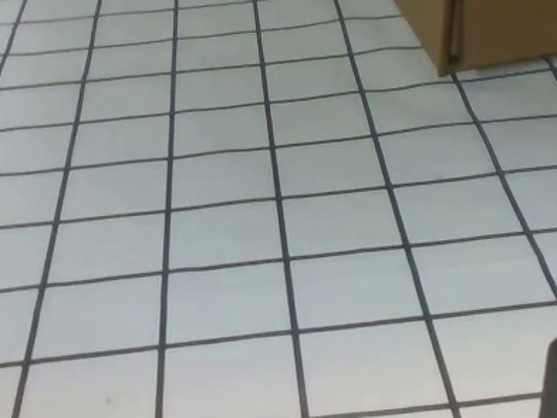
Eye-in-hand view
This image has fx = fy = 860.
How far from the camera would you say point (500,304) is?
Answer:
31.5 cm.
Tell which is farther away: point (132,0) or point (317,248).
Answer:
Point (132,0).
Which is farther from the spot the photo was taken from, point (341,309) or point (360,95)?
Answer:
Point (360,95).
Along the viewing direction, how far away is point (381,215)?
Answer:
35.8 cm.
